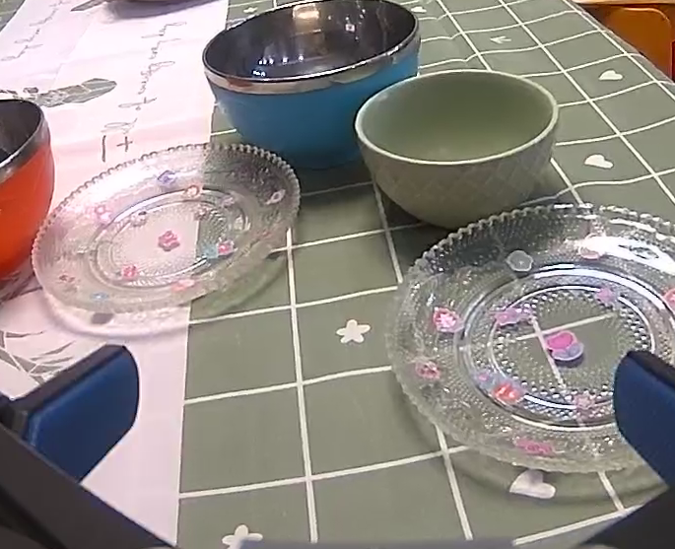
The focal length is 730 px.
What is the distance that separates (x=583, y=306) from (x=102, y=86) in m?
0.457

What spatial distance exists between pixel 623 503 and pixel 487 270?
0.442 feet

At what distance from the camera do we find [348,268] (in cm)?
35.7

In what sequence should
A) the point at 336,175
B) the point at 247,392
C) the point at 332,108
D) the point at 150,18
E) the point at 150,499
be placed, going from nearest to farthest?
the point at 150,499
the point at 247,392
the point at 332,108
the point at 336,175
the point at 150,18

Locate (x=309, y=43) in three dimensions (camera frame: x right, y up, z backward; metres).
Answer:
(-0.019, 0.146, -0.455)

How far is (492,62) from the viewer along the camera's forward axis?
0.510 meters

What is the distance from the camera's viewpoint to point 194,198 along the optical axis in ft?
1.392

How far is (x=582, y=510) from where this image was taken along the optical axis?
232 mm

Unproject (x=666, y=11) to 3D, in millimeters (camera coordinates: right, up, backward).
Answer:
(496, 387, -983)

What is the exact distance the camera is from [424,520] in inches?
9.51

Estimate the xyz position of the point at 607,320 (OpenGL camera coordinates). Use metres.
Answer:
(0.113, -0.021, -0.297)

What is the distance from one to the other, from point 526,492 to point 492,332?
81 mm

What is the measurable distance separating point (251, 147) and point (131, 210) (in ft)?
0.266

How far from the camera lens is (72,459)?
0.110 meters

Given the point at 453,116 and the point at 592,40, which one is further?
the point at 592,40

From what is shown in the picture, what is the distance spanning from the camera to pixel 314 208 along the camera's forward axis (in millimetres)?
404

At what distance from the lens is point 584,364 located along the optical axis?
28.3cm

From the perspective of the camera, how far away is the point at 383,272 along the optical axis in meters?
0.351

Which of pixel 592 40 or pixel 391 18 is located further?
pixel 592 40

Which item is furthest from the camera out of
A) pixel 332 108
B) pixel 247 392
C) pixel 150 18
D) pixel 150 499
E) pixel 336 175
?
pixel 150 18

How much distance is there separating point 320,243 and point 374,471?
0.147 m

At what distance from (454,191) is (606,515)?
6.27 inches

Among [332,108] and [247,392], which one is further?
[332,108]
